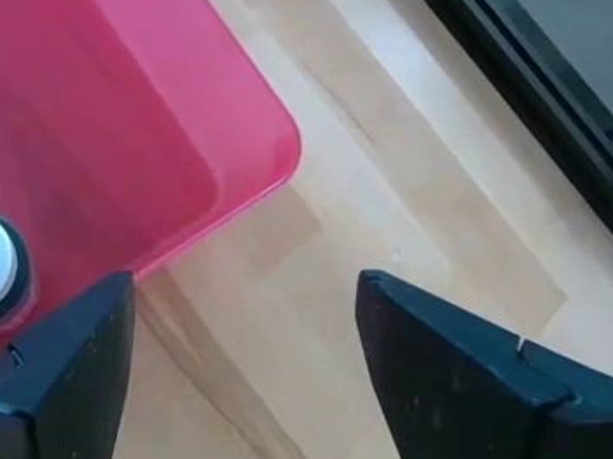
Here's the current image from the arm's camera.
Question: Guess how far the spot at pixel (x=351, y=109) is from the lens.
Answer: Roughly 303 millimetres.

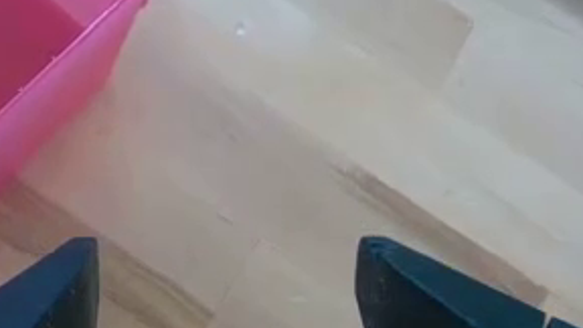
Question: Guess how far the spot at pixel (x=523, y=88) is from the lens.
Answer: Roughly 289 millimetres.

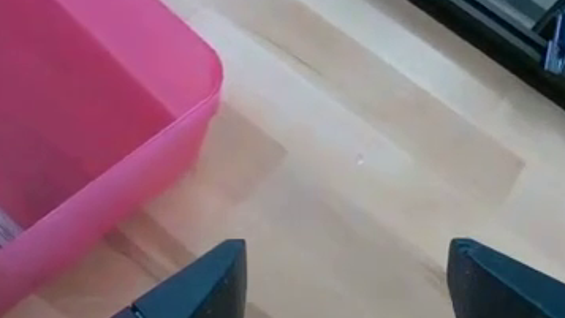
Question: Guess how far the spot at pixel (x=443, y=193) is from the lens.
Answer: Roughly 284 millimetres.

